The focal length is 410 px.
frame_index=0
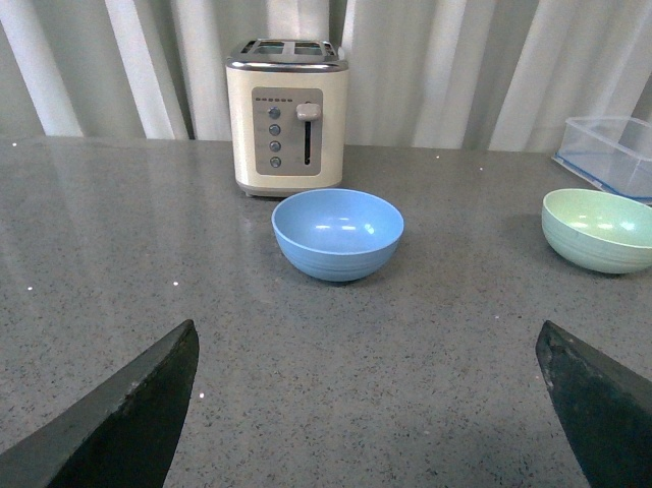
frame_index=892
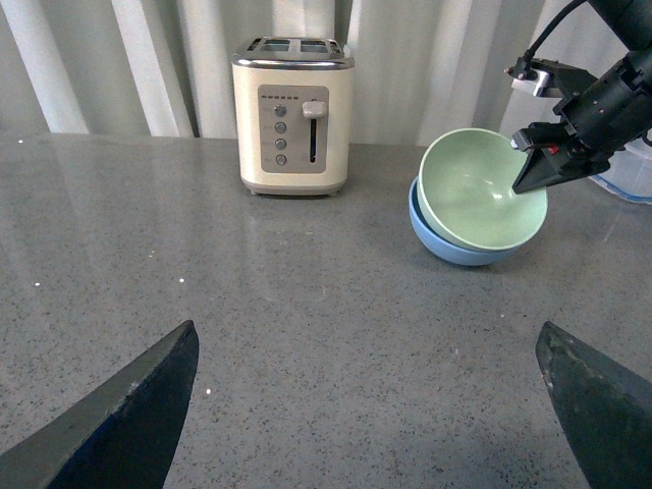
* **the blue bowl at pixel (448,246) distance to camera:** 42.5 centimeters
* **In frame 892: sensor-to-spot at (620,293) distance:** 42.0 centimeters
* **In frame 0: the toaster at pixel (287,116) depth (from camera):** 49.9 centimeters
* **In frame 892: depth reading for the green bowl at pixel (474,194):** 48.2 centimeters
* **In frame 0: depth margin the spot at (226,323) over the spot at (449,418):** 7.7 centimeters
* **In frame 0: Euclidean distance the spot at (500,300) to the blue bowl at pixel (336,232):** 19.1 centimeters
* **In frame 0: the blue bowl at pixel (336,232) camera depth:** 47.6 centimeters
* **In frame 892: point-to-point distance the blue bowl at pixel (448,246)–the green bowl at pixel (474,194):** 9.6 centimeters
